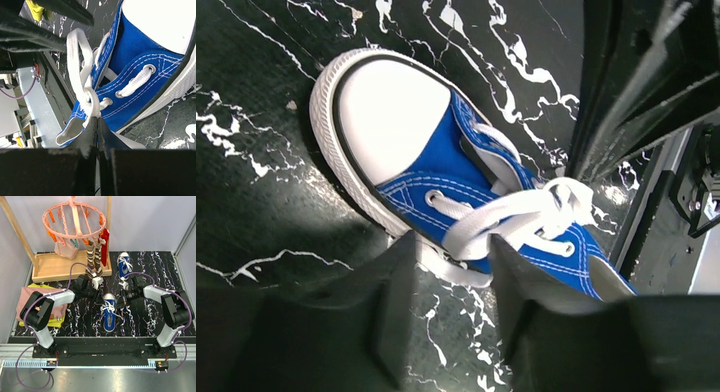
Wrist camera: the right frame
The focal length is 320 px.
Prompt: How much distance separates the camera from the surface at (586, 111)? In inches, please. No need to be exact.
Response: 6 inches

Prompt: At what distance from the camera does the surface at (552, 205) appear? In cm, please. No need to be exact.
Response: 16 centimeters

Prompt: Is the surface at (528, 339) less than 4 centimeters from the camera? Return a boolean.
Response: False

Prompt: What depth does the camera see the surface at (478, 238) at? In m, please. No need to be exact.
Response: 0.16 meters

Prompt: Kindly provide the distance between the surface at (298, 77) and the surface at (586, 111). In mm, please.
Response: 150 millimeters

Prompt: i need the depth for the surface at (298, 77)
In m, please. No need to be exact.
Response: 0.17 meters

